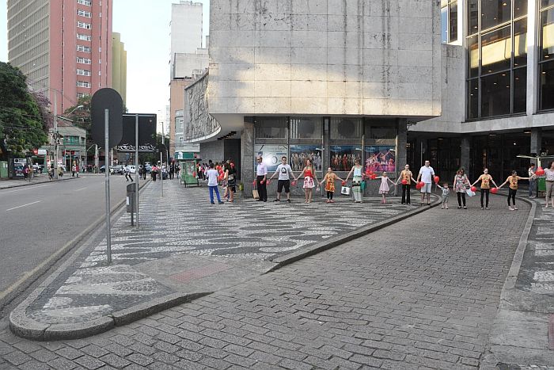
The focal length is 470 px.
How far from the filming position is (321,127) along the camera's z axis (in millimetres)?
20891

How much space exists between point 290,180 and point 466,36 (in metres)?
18.6

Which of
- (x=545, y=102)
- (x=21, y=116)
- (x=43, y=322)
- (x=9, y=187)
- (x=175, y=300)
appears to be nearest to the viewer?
(x=43, y=322)

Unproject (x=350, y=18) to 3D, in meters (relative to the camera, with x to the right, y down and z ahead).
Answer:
(3.08, -6.99, 19.78)

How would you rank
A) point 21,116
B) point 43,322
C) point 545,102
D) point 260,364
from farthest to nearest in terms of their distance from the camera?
point 21,116, point 545,102, point 43,322, point 260,364

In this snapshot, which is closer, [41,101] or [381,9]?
[381,9]

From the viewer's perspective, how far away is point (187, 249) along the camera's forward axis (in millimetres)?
8172

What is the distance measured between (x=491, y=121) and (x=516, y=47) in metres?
4.42

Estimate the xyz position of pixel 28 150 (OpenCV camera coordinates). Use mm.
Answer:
(-25202, -3457, 47781)

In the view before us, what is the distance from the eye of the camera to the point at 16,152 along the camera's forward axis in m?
43.4

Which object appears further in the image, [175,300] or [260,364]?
[175,300]

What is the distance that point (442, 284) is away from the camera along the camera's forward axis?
6.14m

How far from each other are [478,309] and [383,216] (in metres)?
8.33

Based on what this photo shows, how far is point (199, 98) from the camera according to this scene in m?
40.1

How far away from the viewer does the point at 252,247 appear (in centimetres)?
843

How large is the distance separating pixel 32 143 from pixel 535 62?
1650 inches

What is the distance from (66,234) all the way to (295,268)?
6.20 meters

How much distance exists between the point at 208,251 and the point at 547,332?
5.18 metres

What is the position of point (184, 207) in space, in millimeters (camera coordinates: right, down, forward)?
(-3333, 794, 16859)

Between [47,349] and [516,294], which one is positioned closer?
[47,349]

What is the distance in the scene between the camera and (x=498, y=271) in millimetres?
6938

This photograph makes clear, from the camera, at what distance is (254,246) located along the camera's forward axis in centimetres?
851

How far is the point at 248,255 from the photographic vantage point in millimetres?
7711
